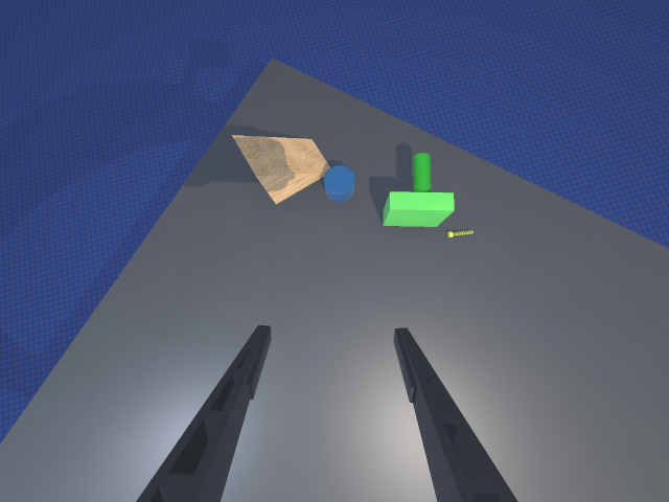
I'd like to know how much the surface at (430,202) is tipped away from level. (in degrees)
0 degrees
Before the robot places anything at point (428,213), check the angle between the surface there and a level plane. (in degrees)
88 degrees
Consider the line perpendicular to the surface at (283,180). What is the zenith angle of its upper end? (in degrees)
89 degrees
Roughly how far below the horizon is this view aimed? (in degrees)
79 degrees
